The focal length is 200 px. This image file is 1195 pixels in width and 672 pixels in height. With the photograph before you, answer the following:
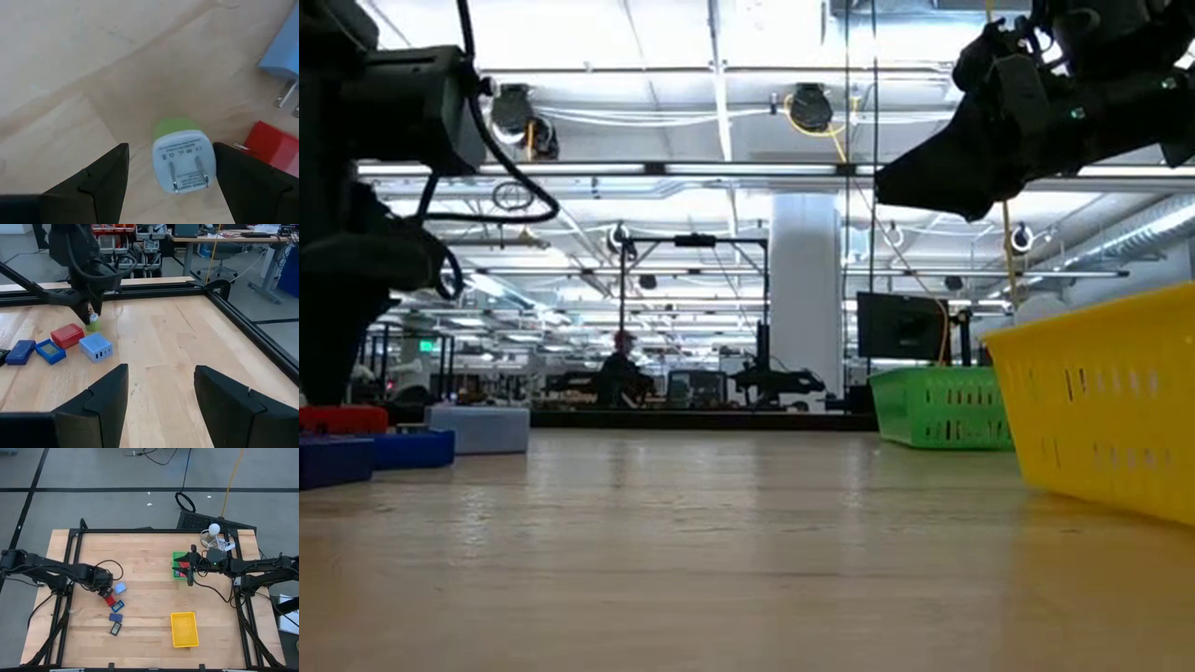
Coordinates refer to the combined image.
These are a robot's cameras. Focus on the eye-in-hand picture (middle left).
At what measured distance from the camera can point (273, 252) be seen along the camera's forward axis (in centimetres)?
278.8

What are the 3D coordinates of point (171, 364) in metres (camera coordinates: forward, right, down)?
(0.395, 0.041, 0.055)

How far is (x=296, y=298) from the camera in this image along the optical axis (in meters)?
2.751

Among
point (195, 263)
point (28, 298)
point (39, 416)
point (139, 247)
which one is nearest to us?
point (39, 416)

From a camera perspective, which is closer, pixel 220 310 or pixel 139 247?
pixel 220 310

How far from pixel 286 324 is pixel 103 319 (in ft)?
7.562

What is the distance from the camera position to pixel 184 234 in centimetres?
199.0

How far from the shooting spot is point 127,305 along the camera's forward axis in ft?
1.950

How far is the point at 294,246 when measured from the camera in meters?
2.567

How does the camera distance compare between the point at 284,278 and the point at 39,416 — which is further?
the point at 284,278

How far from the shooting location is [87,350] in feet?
1.268

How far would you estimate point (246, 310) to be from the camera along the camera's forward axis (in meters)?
2.422

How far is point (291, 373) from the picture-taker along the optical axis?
0.372 meters

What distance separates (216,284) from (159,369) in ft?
1.351

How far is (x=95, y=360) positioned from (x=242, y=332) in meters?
0.350

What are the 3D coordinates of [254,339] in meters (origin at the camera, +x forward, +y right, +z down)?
(0.460, 0.235, 0.008)

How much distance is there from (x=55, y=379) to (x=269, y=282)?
3201 millimetres
